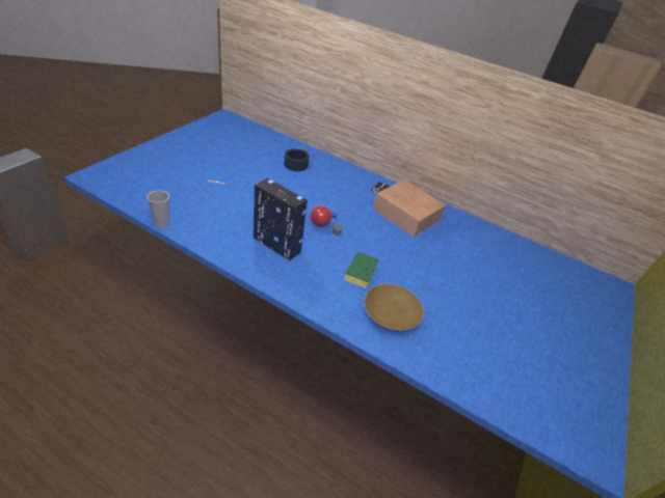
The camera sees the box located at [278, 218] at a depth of 130 cm.
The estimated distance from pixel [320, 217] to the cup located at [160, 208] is 51 cm.
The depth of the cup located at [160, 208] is 134 cm.
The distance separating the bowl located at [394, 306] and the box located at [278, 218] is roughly 43 cm.
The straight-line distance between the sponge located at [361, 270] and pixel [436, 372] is 38 cm.
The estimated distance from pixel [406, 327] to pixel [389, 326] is 5 cm.
